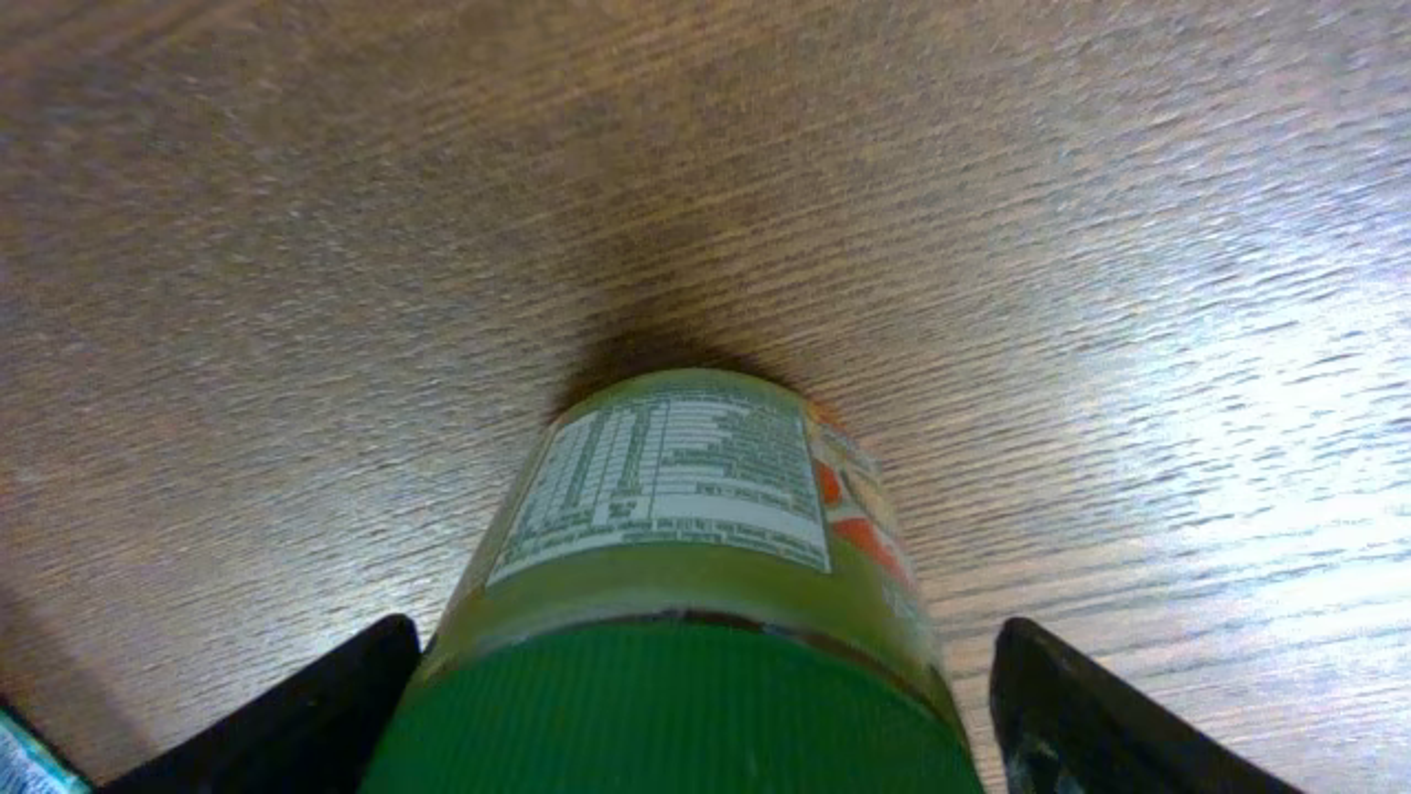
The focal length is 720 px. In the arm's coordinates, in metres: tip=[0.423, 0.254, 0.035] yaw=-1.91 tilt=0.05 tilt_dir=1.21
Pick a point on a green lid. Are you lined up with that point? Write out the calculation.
Green lid: at (625, 706)
Going straight down, the gripper lands at: (709, 495)
Error right in the image ≈ -0.005 m
Error up in the image ≈ 0.023 m, after correcting for the viewing angle (in raw pixels, the point is below the landing spot)
Image right, in the arm's axes = (cos(yaw), sin(yaw)) = (cos(-1.91), sin(-1.91)) = (-0.333, -0.943)
Image up, in the arm's axes = (-sin(yaw), cos(yaw)) = (0.943, -0.333)
Move = error right * image right + error up * image up = -0.005 * (-0.333, -0.943) + 0.023 * (0.943, -0.333) = (0.023, -0.003) m
Goal = tip + move = (0.423, 0.254) + (0.023, -0.003) = (0.446, 0.251) m
Distance to move = sqrt(0.023^2 + (-0.003)^2) = 0.023 m
Lined up (within 0.02 m)? 0.023 >= 0.02, so no
